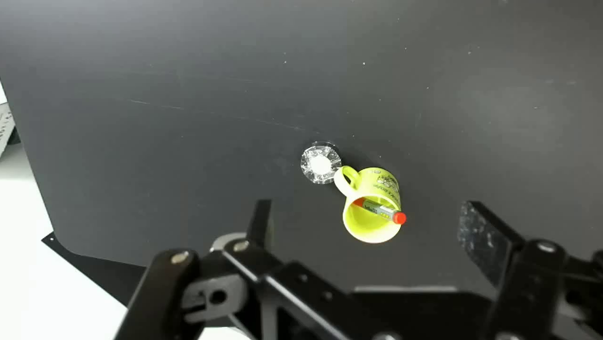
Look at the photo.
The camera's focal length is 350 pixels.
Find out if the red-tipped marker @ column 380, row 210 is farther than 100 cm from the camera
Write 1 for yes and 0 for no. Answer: 0
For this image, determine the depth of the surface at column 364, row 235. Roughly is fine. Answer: 54 cm
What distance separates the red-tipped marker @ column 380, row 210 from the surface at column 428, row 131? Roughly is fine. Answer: 15 cm
